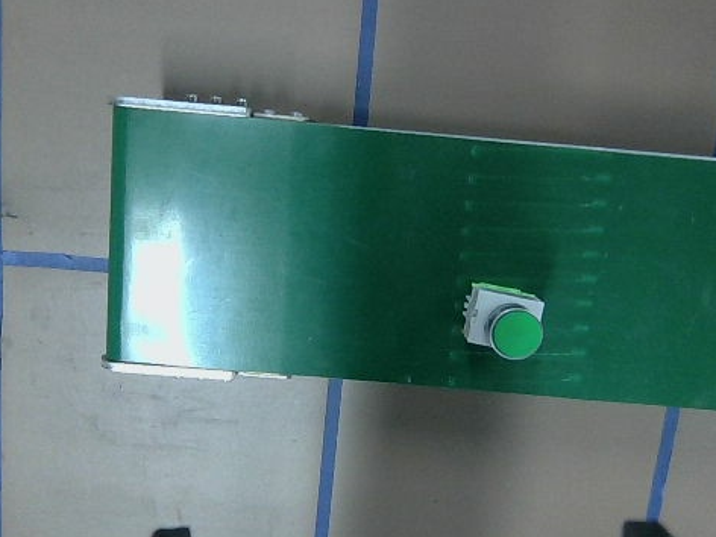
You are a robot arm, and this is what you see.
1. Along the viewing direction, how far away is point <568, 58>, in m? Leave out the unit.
0.464
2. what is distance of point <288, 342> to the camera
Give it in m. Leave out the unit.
0.419
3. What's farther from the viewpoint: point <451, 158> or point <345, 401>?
point <345, 401>
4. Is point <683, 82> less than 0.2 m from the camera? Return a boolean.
false
